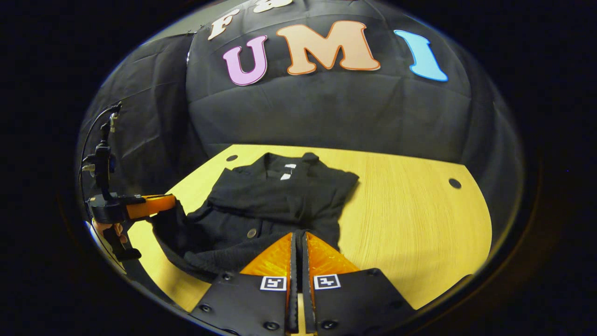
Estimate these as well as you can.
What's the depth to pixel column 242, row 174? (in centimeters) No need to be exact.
43 cm
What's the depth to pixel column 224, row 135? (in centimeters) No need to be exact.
77 cm
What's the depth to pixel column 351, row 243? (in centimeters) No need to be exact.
23 cm
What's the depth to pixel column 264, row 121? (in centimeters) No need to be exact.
63 cm
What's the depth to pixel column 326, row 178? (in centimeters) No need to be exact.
33 cm
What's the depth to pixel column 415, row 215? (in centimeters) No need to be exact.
24 cm
